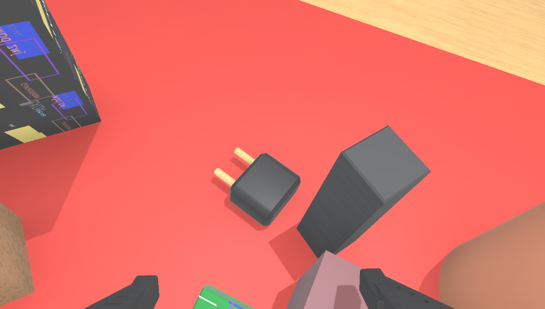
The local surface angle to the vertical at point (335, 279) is 90 deg.
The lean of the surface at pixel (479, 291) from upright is 0 deg.
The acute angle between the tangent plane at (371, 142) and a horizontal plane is 0 deg.
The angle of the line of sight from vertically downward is 32 deg.
